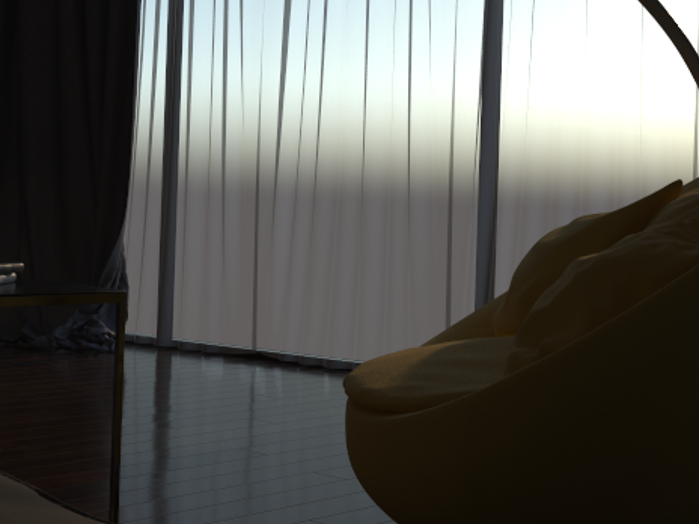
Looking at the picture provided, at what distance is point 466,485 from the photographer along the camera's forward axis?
2.44 meters

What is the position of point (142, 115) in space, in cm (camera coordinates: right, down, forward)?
(-106, -76, 679)

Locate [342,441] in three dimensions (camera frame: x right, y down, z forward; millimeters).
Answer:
(-22, 572, 4263)

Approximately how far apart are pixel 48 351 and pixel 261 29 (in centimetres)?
186

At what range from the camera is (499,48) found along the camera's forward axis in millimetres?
5506

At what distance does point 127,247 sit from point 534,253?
3.87m

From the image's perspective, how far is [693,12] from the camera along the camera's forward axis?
4.97 metres

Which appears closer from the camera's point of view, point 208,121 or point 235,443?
point 235,443

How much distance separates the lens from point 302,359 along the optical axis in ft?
20.1

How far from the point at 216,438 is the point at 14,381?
57.5 inches

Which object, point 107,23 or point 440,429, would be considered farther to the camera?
point 107,23

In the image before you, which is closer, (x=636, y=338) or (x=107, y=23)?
(x=636, y=338)

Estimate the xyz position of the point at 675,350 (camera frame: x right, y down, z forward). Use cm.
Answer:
(57, 15, 231)

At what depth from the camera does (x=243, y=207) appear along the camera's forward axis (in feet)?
21.0

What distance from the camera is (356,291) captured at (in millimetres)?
6011

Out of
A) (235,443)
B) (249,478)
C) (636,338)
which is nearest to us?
(636,338)

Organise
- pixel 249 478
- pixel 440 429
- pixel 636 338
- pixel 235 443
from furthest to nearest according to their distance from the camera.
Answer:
pixel 235 443
pixel 249 478
pixel 440 429
pixel 636 338

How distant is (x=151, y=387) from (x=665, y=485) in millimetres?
3211

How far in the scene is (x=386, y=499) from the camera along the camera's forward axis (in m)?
2.67

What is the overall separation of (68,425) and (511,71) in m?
2.33

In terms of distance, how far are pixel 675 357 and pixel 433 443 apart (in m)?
0.47

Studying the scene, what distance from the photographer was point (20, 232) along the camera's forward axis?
278 inches

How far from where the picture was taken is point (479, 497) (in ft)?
8.02
